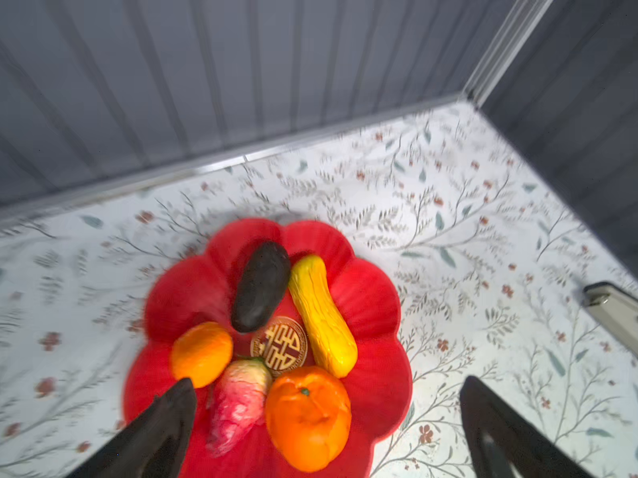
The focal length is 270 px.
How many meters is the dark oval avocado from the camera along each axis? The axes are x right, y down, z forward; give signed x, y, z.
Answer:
-0.066, 0.048, 0.269
